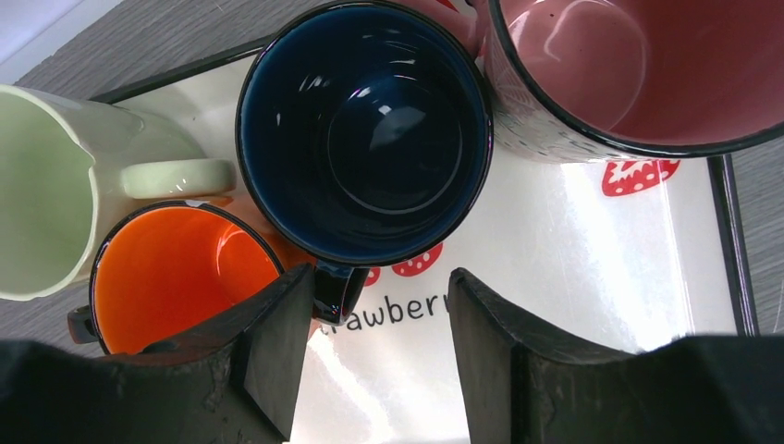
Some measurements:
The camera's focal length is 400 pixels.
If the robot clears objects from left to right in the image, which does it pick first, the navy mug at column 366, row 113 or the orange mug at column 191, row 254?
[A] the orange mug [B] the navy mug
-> A
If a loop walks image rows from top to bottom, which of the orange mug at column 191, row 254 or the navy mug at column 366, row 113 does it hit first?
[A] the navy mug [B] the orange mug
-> A
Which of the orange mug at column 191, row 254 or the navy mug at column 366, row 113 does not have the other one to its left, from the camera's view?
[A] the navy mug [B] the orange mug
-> B
